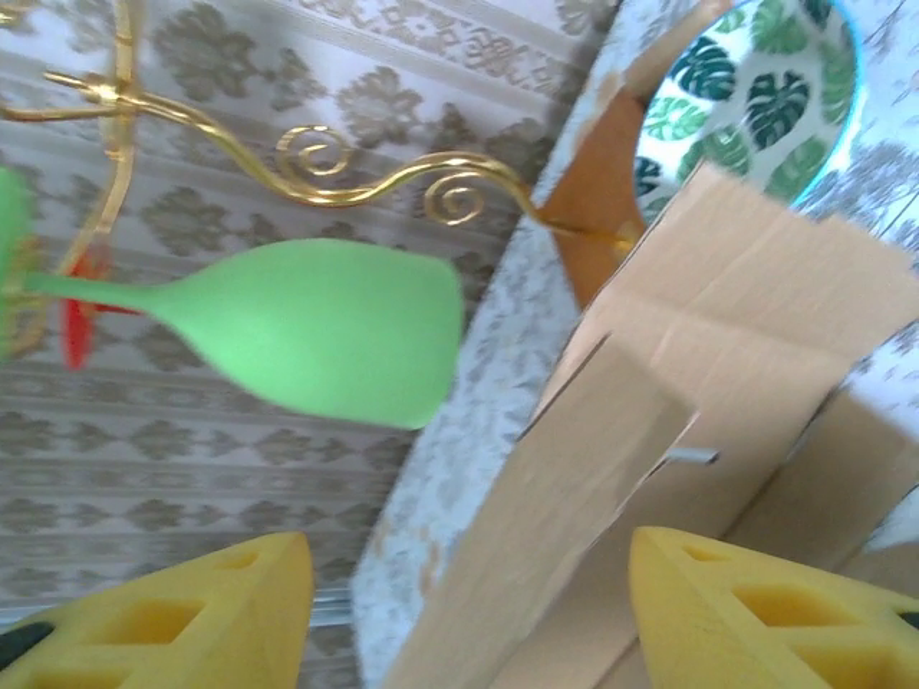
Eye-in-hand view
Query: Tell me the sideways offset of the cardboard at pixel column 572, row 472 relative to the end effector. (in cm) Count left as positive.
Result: -3
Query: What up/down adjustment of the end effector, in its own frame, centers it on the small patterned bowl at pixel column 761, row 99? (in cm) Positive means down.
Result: -6
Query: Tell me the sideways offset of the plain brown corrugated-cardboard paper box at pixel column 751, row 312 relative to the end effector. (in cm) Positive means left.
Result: -10
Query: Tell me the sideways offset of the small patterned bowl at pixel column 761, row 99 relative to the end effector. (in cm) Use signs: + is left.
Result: -16
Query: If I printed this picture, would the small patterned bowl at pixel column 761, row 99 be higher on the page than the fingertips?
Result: Yes
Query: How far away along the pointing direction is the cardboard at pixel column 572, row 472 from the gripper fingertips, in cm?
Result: 8
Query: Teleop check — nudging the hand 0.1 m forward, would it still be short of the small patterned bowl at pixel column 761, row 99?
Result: Yes
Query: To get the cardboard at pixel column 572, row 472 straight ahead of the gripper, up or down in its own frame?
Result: down
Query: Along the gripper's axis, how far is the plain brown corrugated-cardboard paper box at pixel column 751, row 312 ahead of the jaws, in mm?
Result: 118
